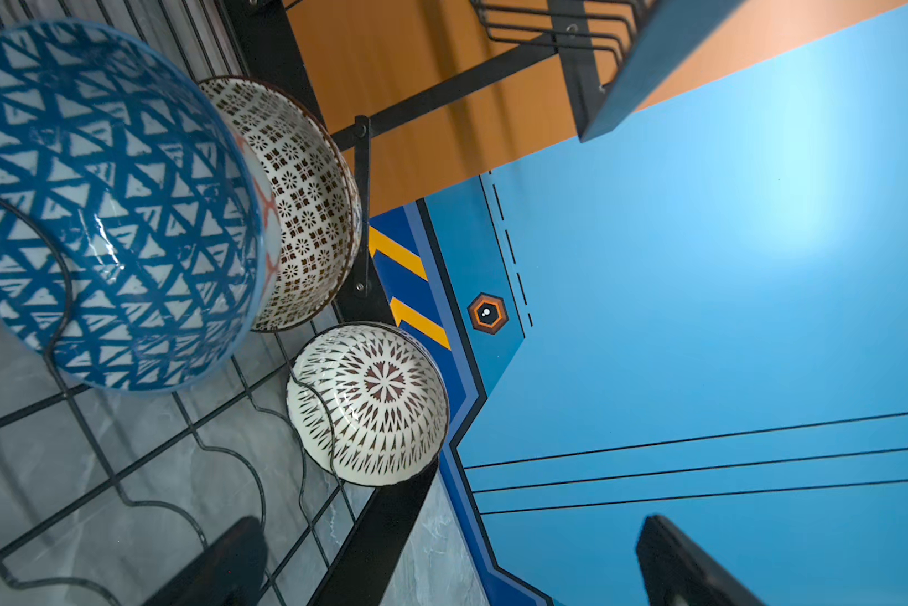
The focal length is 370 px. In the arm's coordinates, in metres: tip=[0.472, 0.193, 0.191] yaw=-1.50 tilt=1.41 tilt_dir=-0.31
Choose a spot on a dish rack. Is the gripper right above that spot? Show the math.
Dish rack: at (353, 576)
Spot straight below the gripper: (72, 576)
Gap right in the image: about 0.133 m
Gap up in the image: about 0.015 m
Image right, in the arm's axes = (cos(yaw), sin(yaw)) = (cos(-1.50), sin(-1.50)) = (0.071, -0.997)
Image up, in the arm's axes = (-sin(yaw), cos(yaw)) = (0.997, 0.071)
Move = gap right * image right + gap up * image up = 0.133 * (0.071, -0.997) + 0.015 * (0.997, 0.071) = (0.024, -0.132) m
Target = tip + move = (0.472, 0.193) + (0.024, -0.132) = (0.496, 0.061) m
Distance to move = sqrt(0.024^2 + (-0.132)^2) = 0.134 m
Lined up (within 0.02 m)? 0.134 >= 0.02, so no
